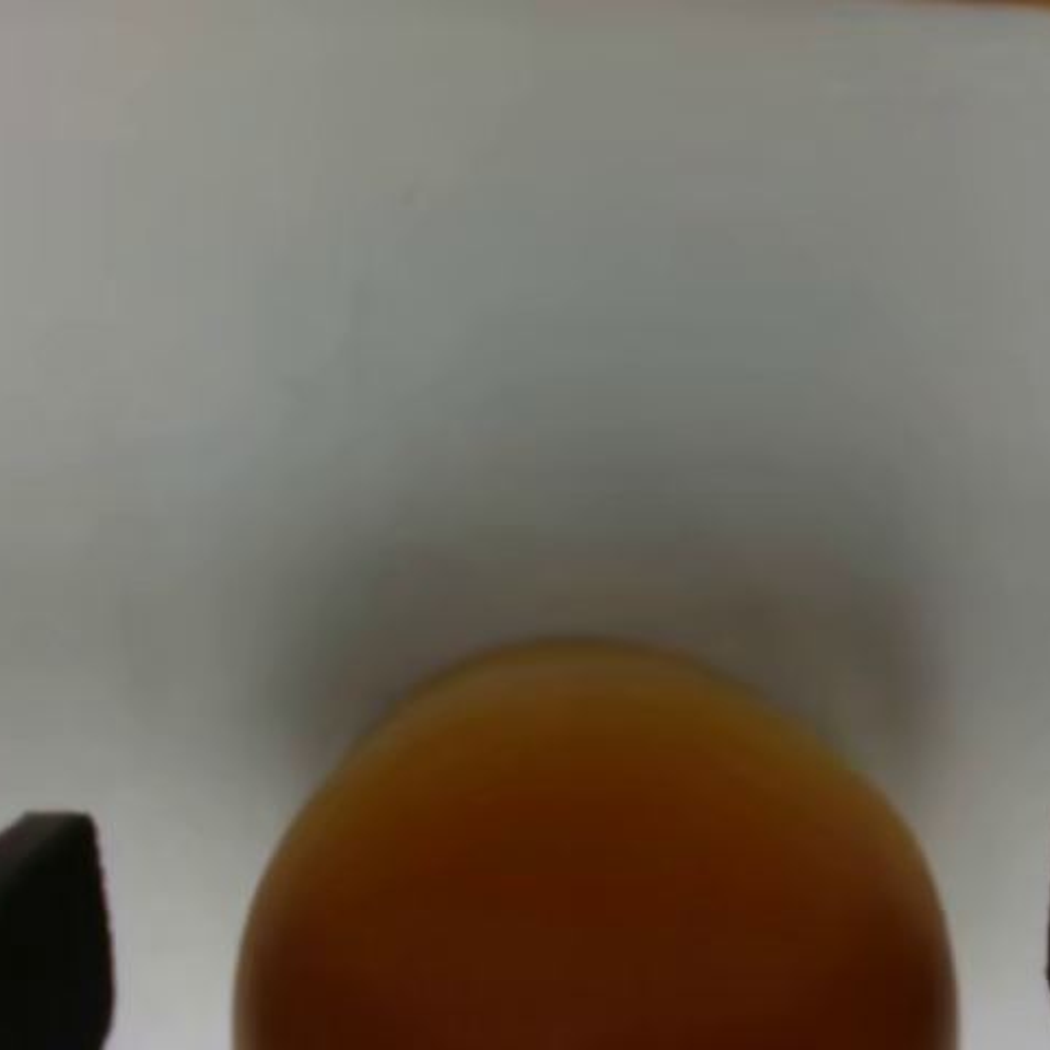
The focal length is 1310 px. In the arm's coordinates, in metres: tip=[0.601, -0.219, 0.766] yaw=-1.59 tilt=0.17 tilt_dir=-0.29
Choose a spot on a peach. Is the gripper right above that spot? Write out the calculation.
Peach: at (600, 860)
Going straight down, the gripper lands at: (584, 872)
Offset right in the image ≈ 0.000 m
Offset up in the image ≈ 0.007 m
Image right, in the arm's axes = (cos(yaw), sin(yaw)) = (cos(-1.59), sin(-1.59)) = (-0.019, -1.000)
Image up, in the arm's axes = (-sin(yaw), cos(yaw)) = (1.000, -0.019)
Move = offset right × image right + offset up × image up = 0.000 × (-0.019, -1.000) + 0.007 × (1.000, -0.019) = (0.007, 0.000) m
Target = tip + move = (0.601, -0.219) + (0.007, 0.000) = (0.608, -0.219) m
Length of the move = √(0.007² + 0.000²) = 0.007 m
Lined up (within 0.02 m)? 0.007 < 0.02, so yes
